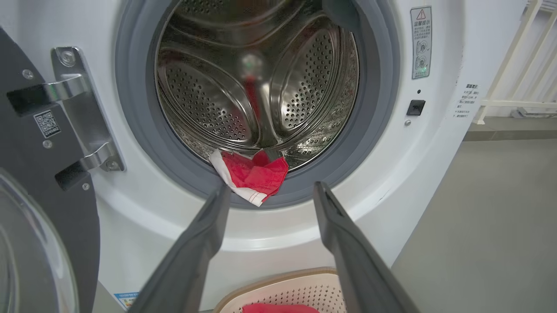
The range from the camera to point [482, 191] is 0.844 metres.
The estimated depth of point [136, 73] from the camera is 0.208 metres.
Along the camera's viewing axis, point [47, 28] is 0.173 metres out.
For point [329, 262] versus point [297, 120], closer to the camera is point [329, 262].
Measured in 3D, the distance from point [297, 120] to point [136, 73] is 0.447 metres.
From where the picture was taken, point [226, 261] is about 0.361 metres away.
